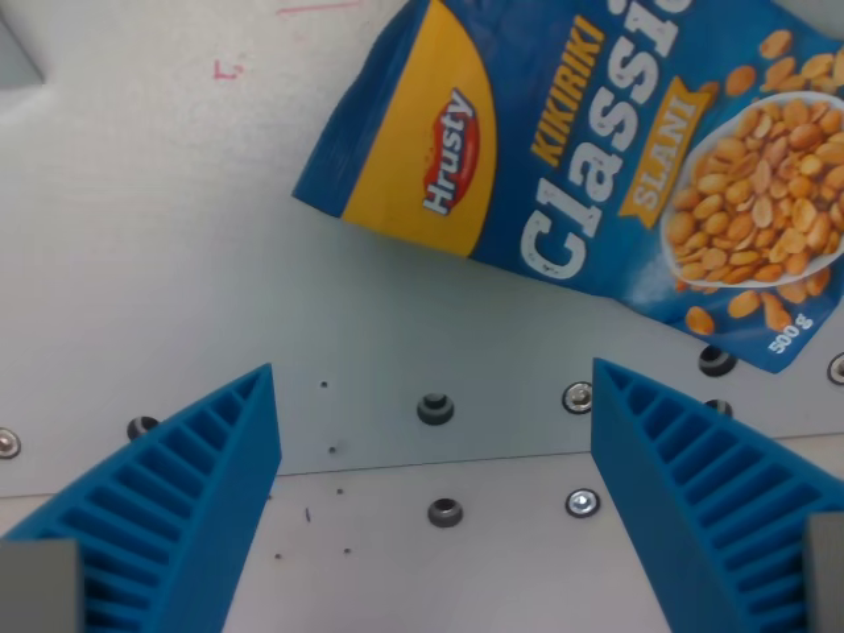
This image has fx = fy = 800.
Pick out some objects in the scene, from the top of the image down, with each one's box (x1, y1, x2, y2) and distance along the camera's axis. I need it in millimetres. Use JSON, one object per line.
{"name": "blue peanut bag", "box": [294, 0, 844, 372], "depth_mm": 306}
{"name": "metal screw", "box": [698, 346, 737, 377], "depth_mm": 381}
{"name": "metal screw", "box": [563, 381, 592, 414], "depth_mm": 385}
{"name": "metal screw", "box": [417, 393, 455, 426], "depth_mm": 387}
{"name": "metal screw", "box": [127, 417, 160, 440], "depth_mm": 389}
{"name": "metal screw", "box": [0, 427, 21, 459], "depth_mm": 391}
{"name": "metal screw", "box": [566, 489, 600, 518], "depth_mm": 409}
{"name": "metal screw", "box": [427, 498, 464, 529], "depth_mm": 409}

